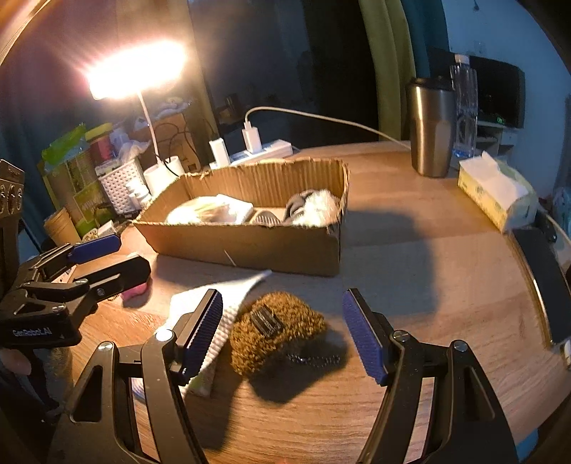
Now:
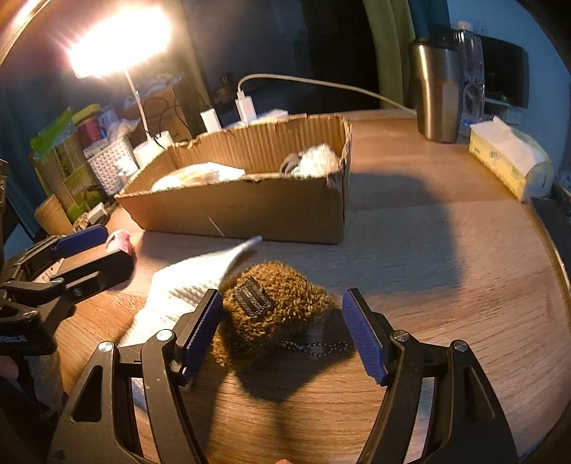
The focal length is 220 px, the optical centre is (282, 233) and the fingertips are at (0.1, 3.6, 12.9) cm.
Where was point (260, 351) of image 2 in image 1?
[271, 362]
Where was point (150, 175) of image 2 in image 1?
[163, 202]
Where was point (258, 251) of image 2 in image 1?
[268, 281]
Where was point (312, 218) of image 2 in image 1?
[314, 257]
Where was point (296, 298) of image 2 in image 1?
[300, 321]
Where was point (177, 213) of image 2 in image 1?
[194, 244]
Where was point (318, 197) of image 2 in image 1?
[319, 242]
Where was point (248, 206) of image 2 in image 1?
[261, 245]
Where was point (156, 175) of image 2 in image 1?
[169, 203]
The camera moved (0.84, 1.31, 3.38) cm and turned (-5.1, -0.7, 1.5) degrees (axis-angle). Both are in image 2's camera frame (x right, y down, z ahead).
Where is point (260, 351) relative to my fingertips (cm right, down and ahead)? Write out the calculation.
Match in image 1: (271, 362)
Lens distortion: large, but it mostly cancels out here
Corrected for the turn = (271, 362) rotated by (5.1, 0.7, -1.5) degrees = (277, 337)
Parallax in x = 277 - 260 = 17 px
Pixels from centre = 277 - 282 = -5 px
Depth = (focal length * move right - pixels from centre * move ahead) / parallax = (220 * 0.84 - (-5) * 3.38) / 17 = (184.8 - (-16.9)) / 17 = 201.7 / 17 = 11.9 cm
Right of the camera: about -1.3 cm
Down from the camera: about 7.1 cm
Offset = (right, down, depth) - fingertips = (-1.3, 7.1, 11.9) - (0.1, 3.6, 12.9) = (-1.4, 3.5, -1.0) cm
Between the fingers? no
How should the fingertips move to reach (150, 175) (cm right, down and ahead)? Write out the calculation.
Match in image 1: (163, 202)
Lens distortion: too large to triangulate
Depth: about 26.4 cm
Right of the camera: about -18.7 cm
Down from the camera: about -8.2 cm
Offset = (right, down, depth) - fingertips = (-18.7, -8.2, 26.4) - (0.1, 3.6, 12.9) = (-18.8, -11.8, 13.5) cm
Between the fingers? no
